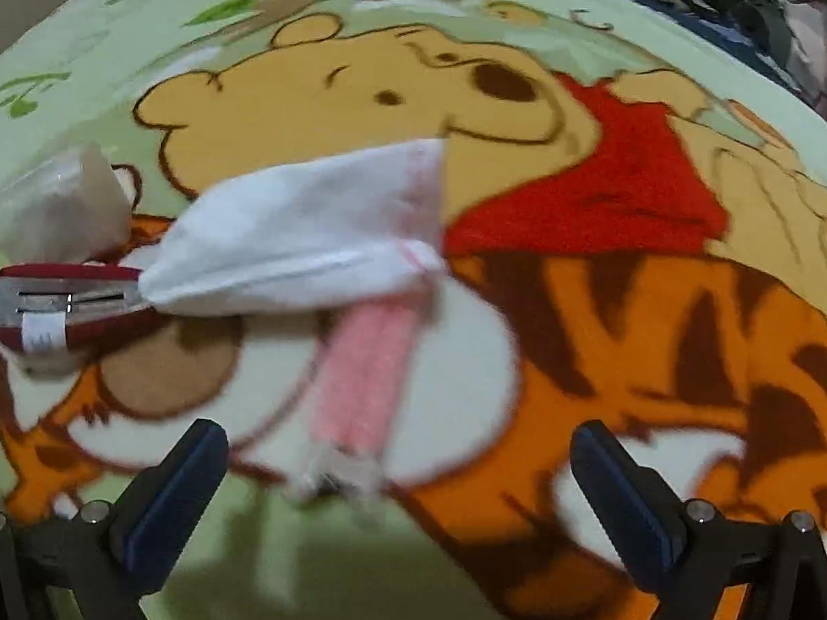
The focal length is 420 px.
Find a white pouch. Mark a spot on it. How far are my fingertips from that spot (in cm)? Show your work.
Where the fingertips would meet: at (401, 413), depth: about 12.9 cm
White pouch: at (336, 230), depth: about 15.2 cm
Ahead = object depth - fingertip depth = 15.2 - 12.9 = 2.3 cm
Right of the fingertips: about -2.3 cm
Down from the fingertips: about -6.1 cm
Straight-line distance = sqrt(ahead^2 + right^2 + down^2) = sqrt(2.3^2 + (-2.3)^2 + (-6.1)^2) = 6.9 cm
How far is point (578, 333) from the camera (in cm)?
17.7
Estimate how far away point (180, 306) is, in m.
0.148
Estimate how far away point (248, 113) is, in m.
0.256
